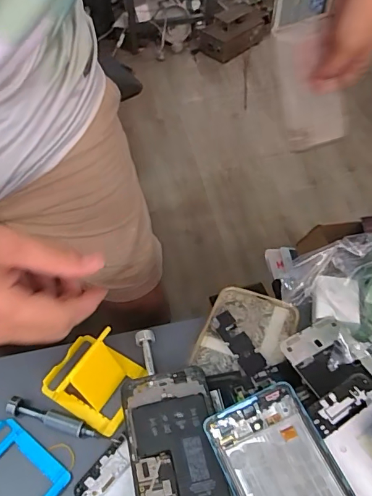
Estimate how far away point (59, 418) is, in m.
0.376
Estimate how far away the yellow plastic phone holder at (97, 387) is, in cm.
38.6
